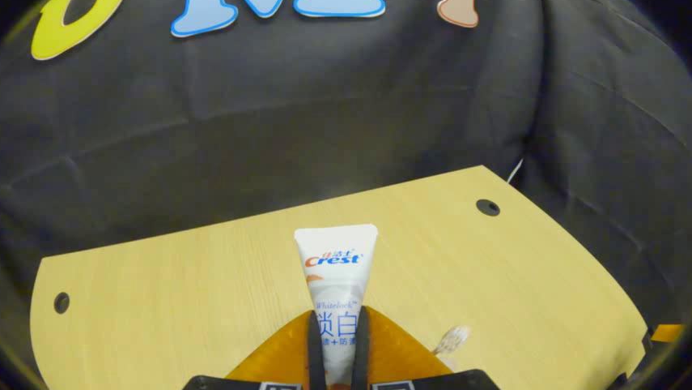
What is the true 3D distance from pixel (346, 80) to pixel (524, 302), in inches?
21.6

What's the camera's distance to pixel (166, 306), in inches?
10.9

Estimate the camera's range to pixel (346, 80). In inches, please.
17.5

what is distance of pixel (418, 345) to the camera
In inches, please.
3.8

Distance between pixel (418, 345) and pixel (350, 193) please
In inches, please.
20.5

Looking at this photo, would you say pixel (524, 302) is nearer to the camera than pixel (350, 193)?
yep

